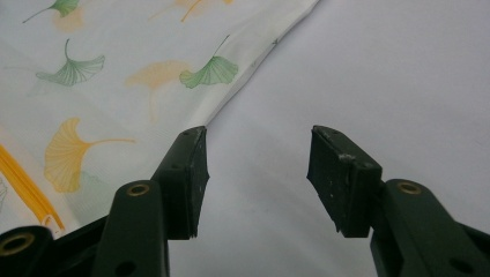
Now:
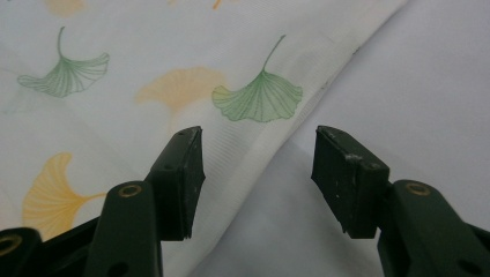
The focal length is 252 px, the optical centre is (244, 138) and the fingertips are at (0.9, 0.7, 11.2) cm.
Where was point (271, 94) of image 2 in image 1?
[215, 68]
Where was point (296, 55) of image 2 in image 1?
[233, 45]
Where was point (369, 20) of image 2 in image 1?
[284, 21]
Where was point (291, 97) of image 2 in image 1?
[230, 71]
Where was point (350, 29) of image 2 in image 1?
[271, 27]
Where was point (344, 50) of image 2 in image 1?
[267, 40]
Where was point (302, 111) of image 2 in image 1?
[237, 79]
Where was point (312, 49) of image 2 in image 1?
[245, 40]
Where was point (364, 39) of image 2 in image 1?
[280, 34]
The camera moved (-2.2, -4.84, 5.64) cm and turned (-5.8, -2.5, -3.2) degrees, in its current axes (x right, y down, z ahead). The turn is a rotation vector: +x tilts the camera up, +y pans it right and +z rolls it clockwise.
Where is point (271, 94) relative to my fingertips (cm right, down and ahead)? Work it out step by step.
Same point in image 1: (215, 68)
Lens distortion: small
With the camera's turn undone = (215, 68) rotated by (5.8, 2.5, 3.2) degrees = (230, 39)
Parallax in y = 39 - 94 = -55 px
Pixels from centre = 39 - 138 = -99 px
Depth = (focal length · move down - pixels from centre · move ahead) / parallax = (252 · (-4.84) - (-99) · 5.64) / (-55) = (-1219.68 - (-558.36)) / (-55) = -661.32 / (-55) = 12.0 cm
Right of the camera = (x - centre x) · depth / focal length = (271 - 244) · 12.0 / 252 = 1.3 cm
Down from the camera = (y - centre y) · depth / focal length = (94 - 138) · 12.0 / 252 = -2.1 cm
Offset = (right, down, depth) - fingertips = (1.3, -2.1, 12.0) - (0.9, 0.7, 11.2) = (0.4, -2.8, 0.8) cm
Between the fingers? no
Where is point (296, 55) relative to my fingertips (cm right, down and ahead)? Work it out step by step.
Same point in image 1: (233, 45)
Lens distortion: small
With the camera's turn undone = (233, 45) rotated by (5.8, 2.5, 3.2) degrees = (250, 15)
Parallax in x = 250 - 296 = -46 px
Pixels from centre = 250 - 244 = 6 px
Depth = (focal length · move right - pixels from centre · move ahead) / parallax = (252 · (-2.2) - 6 · 5.64) / (-46) = (-554.4 - 33.84) / (-46) = -588.24 / (-46) = 12.8 cm
Right of the camera = (x - centre x) · depth / focal length = (296 - 244) · 12.8 / 252 = 2.6 cm
Down from the camera = (y - centre y) · depth / focal length = (55 - 138) · 12.8 / 252 = -4.2 cm
Offset = (right, down, depth) - fingertips = (2.6, -4.2, 12.8) - (0.9, 0.7, 11.2) = (1.7, -4.9, 1.6) cm
Between the fingers? no
